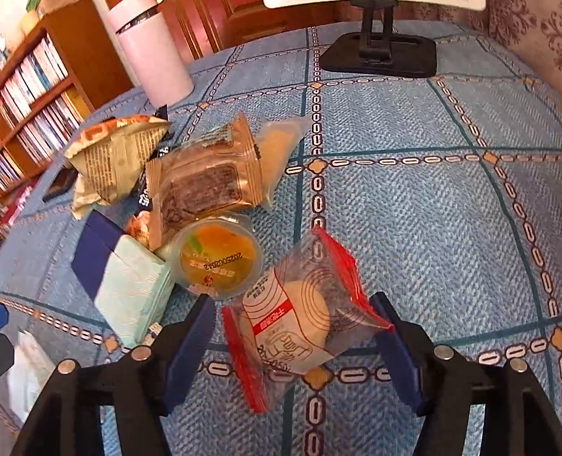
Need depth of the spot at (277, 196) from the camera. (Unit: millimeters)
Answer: 174 mm
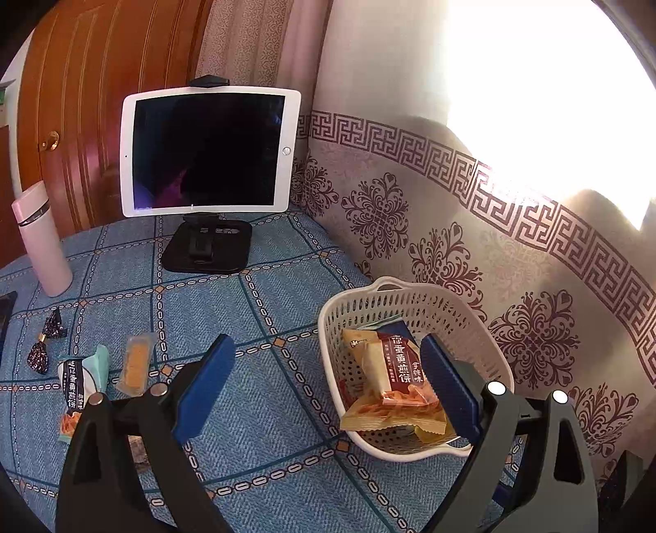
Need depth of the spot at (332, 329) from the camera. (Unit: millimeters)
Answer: 233 mm
